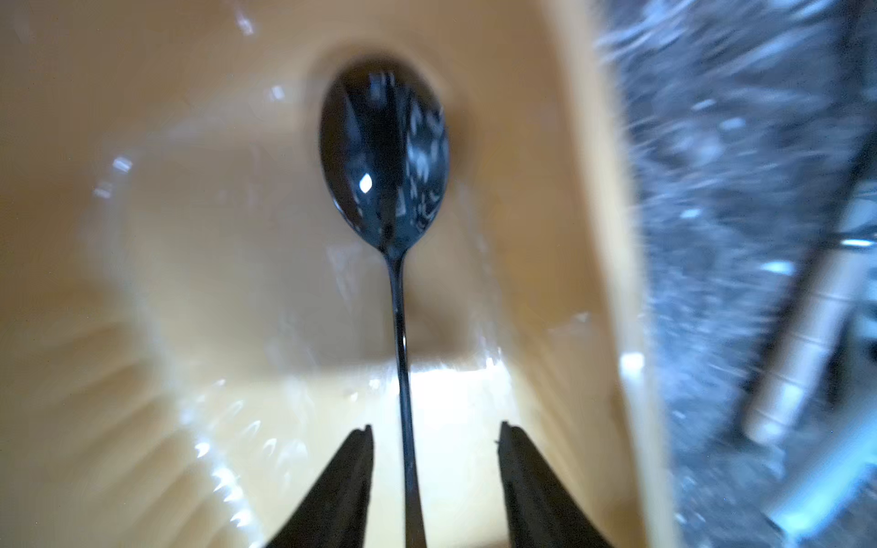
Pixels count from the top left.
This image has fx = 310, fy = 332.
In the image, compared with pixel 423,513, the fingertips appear higher.
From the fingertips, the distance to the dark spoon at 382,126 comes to 9.0 cm.
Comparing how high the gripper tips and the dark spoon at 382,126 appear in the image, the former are lower.
